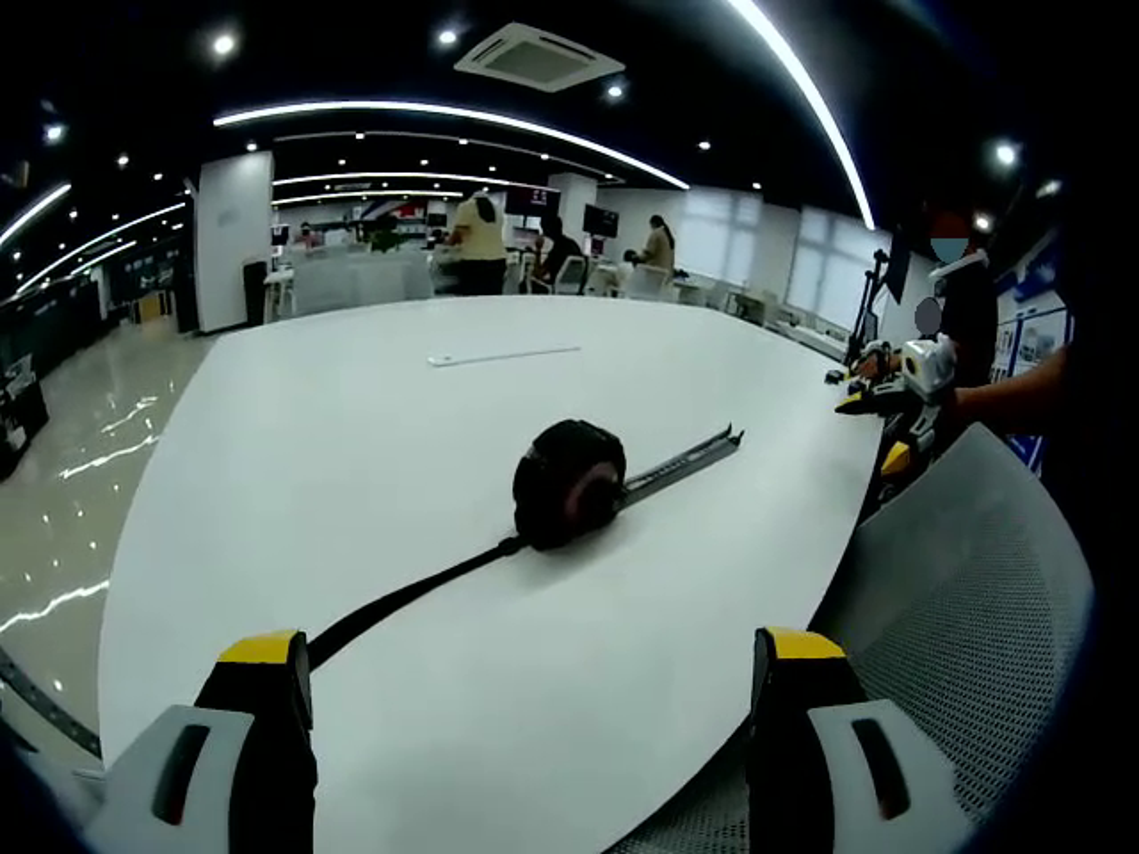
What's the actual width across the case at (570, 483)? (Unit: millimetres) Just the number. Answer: 82
